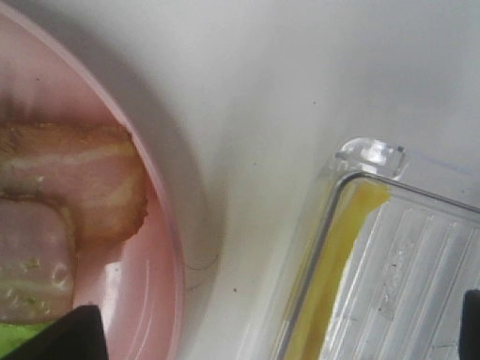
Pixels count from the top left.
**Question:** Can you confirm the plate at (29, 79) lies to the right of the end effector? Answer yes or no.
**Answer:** No.

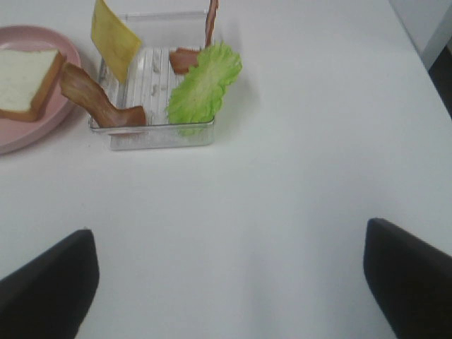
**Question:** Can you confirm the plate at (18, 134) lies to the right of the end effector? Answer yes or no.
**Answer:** No.

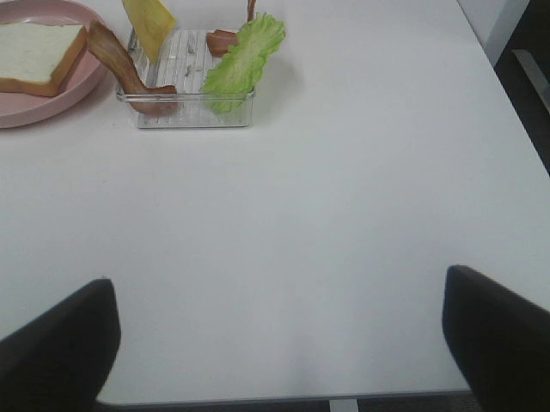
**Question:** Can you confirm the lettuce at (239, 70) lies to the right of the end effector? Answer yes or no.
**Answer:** No.

